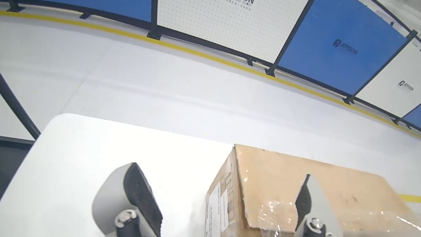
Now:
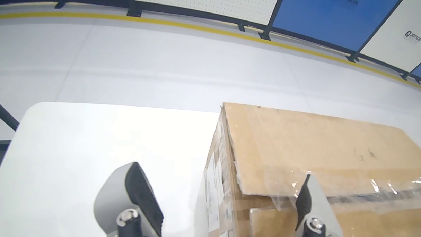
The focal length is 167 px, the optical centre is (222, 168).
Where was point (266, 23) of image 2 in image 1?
[272, 62]
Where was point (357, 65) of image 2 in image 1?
[352, 107]
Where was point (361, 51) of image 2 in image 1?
[356, 95]
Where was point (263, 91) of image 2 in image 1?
[263, 122]
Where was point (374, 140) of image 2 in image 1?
[358, 187]
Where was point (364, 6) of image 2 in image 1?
[363, 55]
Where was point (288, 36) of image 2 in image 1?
[290, 75]
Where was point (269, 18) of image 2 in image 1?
[276, 57]
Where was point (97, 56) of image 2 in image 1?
[114, 69]
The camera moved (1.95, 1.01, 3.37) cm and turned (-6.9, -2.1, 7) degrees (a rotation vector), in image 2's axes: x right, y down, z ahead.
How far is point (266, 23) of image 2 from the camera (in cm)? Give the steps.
In image 1: (272, 62)
Lens distortion: too large to triangulate
Depth by eye: about 188.7 cm
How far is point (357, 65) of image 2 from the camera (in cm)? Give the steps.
In image 1: (352, 107)
Lens distortion: too large to triangulate
Depth by eye: about 232.5 cm
